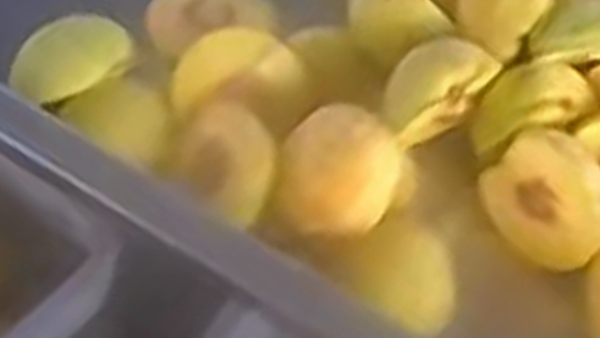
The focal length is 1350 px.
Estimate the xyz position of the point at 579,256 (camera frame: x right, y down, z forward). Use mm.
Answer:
(120, 38, 580)

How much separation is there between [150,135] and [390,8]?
0.126 metres

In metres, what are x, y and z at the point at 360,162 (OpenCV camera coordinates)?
(0.025, -0.003, 0.562)

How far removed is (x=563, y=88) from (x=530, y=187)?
0.047 meters

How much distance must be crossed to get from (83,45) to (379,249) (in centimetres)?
16.9

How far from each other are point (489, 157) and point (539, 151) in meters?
0.026

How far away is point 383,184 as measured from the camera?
56.8 centimetres

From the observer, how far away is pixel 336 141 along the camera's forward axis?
572 mm

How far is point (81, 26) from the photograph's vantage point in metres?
0.624

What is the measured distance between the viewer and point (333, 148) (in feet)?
1.870

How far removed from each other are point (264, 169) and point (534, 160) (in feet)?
0.380

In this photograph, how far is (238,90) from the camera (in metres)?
0.607

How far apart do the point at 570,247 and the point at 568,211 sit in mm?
17

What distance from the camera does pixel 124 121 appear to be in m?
0.626

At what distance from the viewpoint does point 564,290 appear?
2.076ft

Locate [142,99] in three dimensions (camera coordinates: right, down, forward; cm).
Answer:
(-7.2, -3.2, 62.5)

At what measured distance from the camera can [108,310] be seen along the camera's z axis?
0.750 metres

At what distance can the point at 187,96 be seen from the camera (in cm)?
60.2
